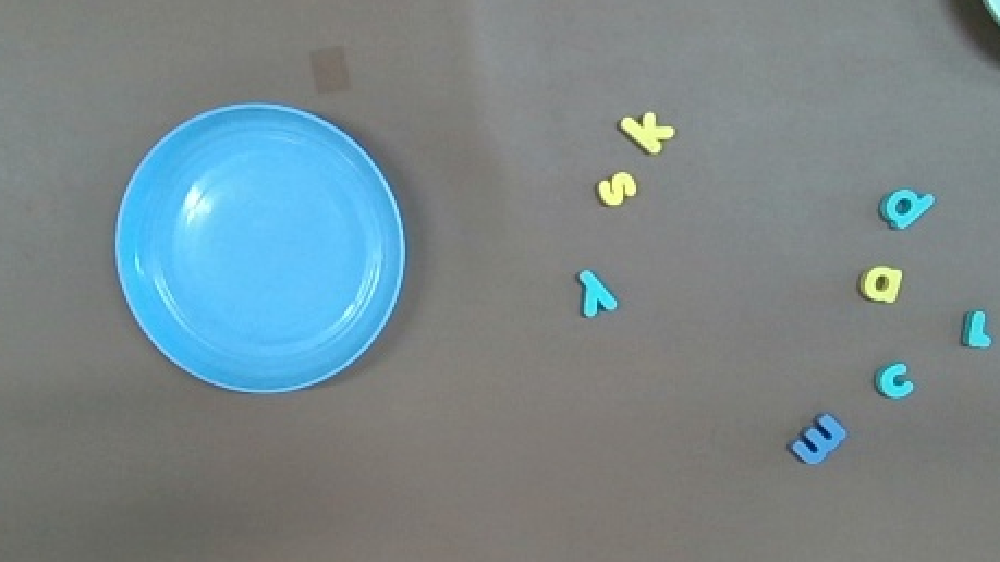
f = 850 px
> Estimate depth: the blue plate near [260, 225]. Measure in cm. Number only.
59.2
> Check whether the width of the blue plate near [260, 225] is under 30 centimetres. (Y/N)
Y.
